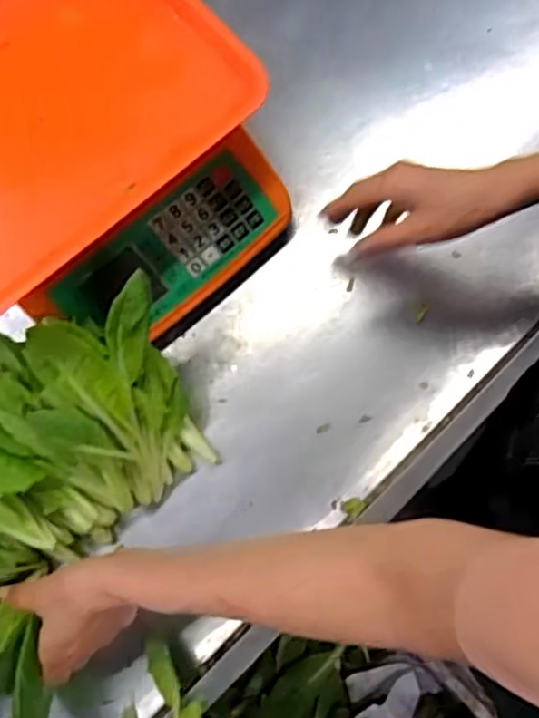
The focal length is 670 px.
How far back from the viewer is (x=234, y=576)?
43.9 cm

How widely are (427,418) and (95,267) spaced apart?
0.990 feet

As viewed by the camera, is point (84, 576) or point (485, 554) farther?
point (84, 576)

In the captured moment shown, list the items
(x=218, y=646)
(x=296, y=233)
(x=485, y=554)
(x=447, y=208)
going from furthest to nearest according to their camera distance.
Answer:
(x=296, y=233)
(x=218, y=646)
(x=447, y=208)
(x=485, y=554)

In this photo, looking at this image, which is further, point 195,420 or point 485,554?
point 195,420

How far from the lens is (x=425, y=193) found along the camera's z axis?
483mm

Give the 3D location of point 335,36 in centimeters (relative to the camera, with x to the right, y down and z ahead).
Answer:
(6.8, -31.5, 65.8)

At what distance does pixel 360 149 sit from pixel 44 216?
0.975ft

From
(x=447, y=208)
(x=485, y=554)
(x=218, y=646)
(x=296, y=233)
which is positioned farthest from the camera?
(x=296, y=233)

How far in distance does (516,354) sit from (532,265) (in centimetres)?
9.0

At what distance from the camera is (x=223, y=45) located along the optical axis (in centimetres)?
52.8

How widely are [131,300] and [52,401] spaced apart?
0.305 ft

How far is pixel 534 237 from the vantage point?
23.07 inches

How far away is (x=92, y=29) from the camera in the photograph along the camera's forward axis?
1.864 feet

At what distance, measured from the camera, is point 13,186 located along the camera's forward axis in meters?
0.559

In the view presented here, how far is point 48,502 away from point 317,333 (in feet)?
0.862

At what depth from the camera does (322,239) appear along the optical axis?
2.036ft

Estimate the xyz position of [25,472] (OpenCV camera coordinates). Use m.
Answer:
(-0.178, 0.086, 0.529)

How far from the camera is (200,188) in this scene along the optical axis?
0.571 metres

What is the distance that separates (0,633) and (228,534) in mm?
185

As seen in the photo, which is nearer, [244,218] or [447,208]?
[447,208]

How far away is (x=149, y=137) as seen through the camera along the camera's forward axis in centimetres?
53.9

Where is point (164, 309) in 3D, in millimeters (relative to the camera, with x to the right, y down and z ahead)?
(-86, -43, 599)
